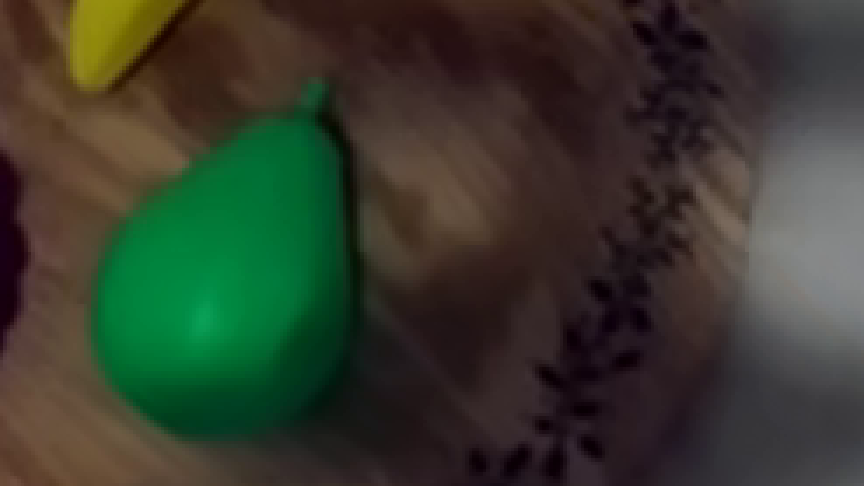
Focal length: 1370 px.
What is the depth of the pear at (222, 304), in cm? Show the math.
Physical span ≈ 6.6 cm
Edge pixels: (209, 151), (234, 436)
Apparent span = √((234 − 209)² + (436 − 151)²) = 286 px
Distance from the camera = focal length × physical span / apparent span = 1370 × 6.6 / 286 = 31.6 cm
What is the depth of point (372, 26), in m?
0.344
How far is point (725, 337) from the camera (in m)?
0.321
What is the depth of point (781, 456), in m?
0.317
